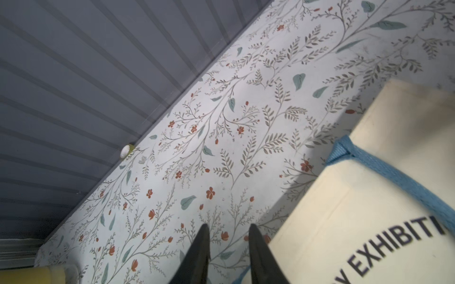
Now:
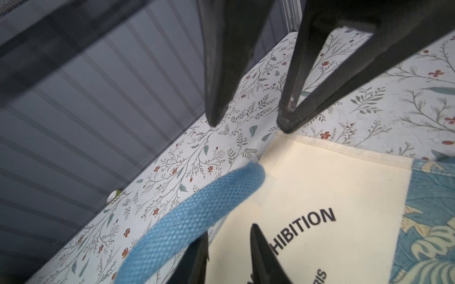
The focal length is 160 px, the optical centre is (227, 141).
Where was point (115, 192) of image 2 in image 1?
[128, 146]
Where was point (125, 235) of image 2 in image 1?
[148, 196]
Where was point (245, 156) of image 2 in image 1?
[289, 117]
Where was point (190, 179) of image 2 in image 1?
[216, 141]
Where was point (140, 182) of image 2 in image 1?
[154, 139]
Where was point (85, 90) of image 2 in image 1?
[61, 15]
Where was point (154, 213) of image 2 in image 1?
[177, 176]
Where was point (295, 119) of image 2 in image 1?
moved
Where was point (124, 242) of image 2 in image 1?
[148, 203]
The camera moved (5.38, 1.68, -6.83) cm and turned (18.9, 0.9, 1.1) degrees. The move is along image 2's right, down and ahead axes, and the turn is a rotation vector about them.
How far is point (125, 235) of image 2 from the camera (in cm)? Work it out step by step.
In image 1: (148, 196)
Lens distortion: small, but non-square pixels can throw off triangulation
Estimated depth ≈ 32.7 cm
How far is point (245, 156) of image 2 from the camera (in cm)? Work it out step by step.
In image 1: (289, 117)
Lens distortion: small
With the camera's turn undone = (289, 117) rotated by (-18.9, -0.9, -1.1) degrees = (286, 169)
Parallax in x = 286 - 245 = 41 px
Pixels from centre = 286 - 227 = 59 px
Depth = (focal length * move right - pixels from centre * move ahead) / parallax = (160 * 5.38 - 59 * (-6.83)) / 41 = (860.8 - (-402.97)) / 41 = 1263.77 / 41 = 30.8 cm
